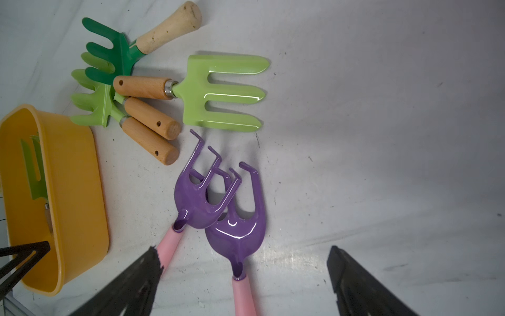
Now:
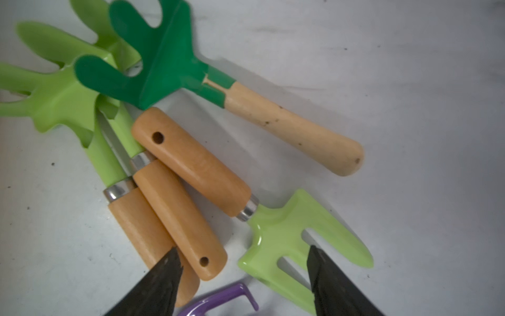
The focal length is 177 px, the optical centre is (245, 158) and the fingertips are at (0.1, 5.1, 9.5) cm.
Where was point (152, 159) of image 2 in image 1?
[128, 98]
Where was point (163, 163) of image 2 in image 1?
[133, 97]
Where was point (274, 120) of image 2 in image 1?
[153, 33]
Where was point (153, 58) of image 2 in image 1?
[121, 62]
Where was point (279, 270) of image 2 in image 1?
[209, 112]
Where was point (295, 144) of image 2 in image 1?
[168, 35]
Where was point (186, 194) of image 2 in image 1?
[147, 103]
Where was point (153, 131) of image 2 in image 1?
[118, 81]
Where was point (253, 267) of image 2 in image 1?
[191, 118]
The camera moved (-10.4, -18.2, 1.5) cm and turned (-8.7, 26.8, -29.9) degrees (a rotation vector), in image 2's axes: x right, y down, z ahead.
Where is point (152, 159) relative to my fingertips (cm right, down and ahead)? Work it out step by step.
Match in image 1: (128, 98)
Lens distortion: small
Corrected for the turn = (128, 98) rotated by (8.7, -26.8, 29.9) degrees = (20, -104)
Shift in y = -104 − 159 = -263 px
Pixels from centre = -104 − 158 = -262 px
Depth = (focal length × move down − pixels from centre × move ahead) ÷ shift = (177 × (-18.2) − (-262) × 1.5) ÷ (-263) = (-3221.4 − (-393)) ÷ (-263) = -2828.4 ÷ (-263) = 10.8 cm
Right of the camera = (x − centre x) × depth ÷ focal length = (152 − 245) × 10.8 ÷ 177 = -5.7 cm
Down from the camera = (y − centre y) × depth ÷ focal length = (159 − 158) × 10.8 ÷ 177 = 0.1 cm
From the fingertips = (right, down, depth) − fingertips = (-5.7, 0.1, 10.8) − (0.1, 5.1, 9.5) = (-5.8, -5.0, 1.3) cm
Is that point where the fingertips would close? no
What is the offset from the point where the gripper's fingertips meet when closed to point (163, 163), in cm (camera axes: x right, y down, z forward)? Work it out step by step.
Match in image 1: (133, 97)
Lens distortion: small
Corrected for the turn = (133, 97) rotated by (8.7, -26.8, 29.9) degrees = (32, -96)
Shift in y = -96 − 163 = -259 px
Pixels from centre = -96 − 158 = -254 px
Depth = (focal length × move down − pixels from centre × move ahead) ÷ shift = (177 × (-18.2) − (-254) × 1.5) ÷ (-259) = (-3221.4 − (-381)) ÷ (-259) = -2840.4 ÷ (-259) = 11.0 cm
Right of the camera = (x − centre x) × depth ÷ focal length = (163 − 245) × 11.0 ÷ 177 = -5.1 cm
Down from the camera = (y − centre y) × depth ÷ focal length = (163 − 158) × 11.0 ÷ 177 = 0.3 cm
From the fingertips = (right, down, depth) − fingertips = (-5.1, 0.3, 11.0) − (0.1, 5.1, 9.5) = (-5.2, -4.8, 1.5) cm
Is that point where the fingertips would close? no
